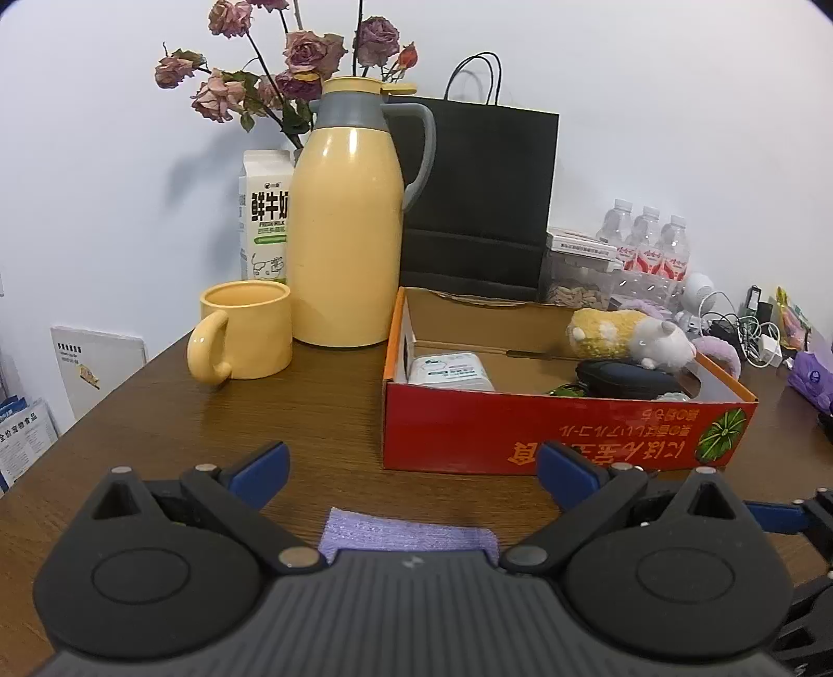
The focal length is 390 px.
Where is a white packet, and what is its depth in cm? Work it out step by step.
Position in the image: (450, 370)
Endpoints: (410, 368), (486, 372)
Size in pixels = √((486 - 410)² + (372 - 368)²) = 76 px
True size ≈ 6.3 cm
Distance = focal length · true size / size in pixels = 390 · 6.3 / 76 = 32.3 cm
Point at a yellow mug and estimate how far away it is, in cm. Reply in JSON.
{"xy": [244, 334], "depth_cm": 34.0}
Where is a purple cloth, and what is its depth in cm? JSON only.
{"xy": [406, 537], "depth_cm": 20.2}
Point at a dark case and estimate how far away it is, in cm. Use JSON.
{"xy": [625, 376], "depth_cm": 30.9}
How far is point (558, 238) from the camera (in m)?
0.487
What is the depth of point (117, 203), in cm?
64.3
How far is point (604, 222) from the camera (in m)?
0.617
